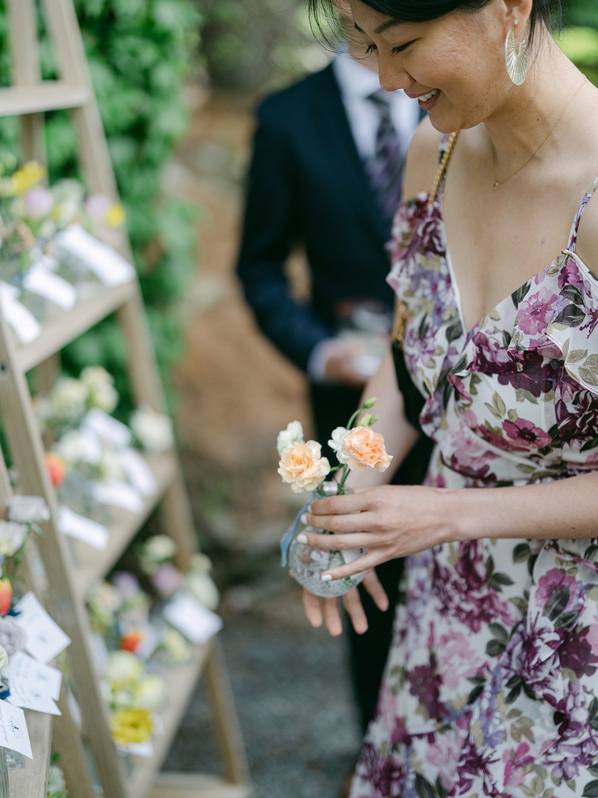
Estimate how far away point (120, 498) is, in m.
1.693
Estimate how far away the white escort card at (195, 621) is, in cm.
195.1
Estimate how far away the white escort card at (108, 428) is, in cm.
179.5
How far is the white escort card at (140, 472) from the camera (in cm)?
180.9
